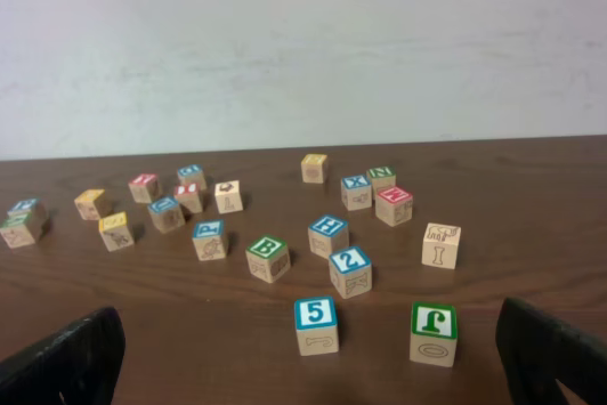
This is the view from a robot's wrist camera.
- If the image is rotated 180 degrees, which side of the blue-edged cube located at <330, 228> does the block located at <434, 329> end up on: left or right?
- Left.
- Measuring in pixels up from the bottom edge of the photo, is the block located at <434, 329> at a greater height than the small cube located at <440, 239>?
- No.
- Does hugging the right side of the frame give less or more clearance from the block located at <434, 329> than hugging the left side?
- Less.
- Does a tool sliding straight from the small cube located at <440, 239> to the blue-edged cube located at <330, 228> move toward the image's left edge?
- Yes.
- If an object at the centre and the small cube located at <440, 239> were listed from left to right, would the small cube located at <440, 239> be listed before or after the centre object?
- After.
